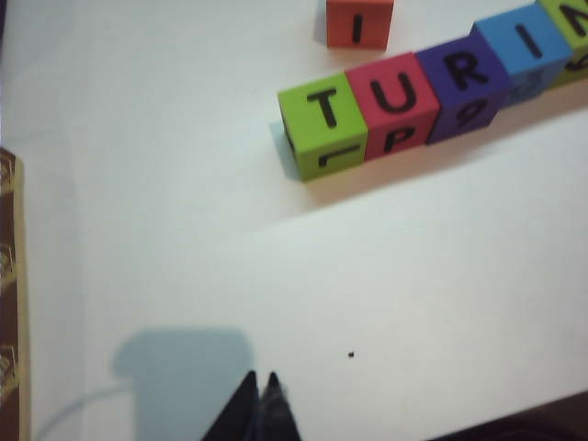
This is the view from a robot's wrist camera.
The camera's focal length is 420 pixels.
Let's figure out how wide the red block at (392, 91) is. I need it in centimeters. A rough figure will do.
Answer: 5 centimeters
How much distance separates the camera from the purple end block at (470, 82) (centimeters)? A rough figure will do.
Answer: 28 centimeters
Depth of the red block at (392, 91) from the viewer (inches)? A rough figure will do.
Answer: 11 inches
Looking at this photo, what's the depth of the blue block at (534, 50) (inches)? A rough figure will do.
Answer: 11 inches
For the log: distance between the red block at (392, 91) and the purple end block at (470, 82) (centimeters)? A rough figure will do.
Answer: 5 centimeters
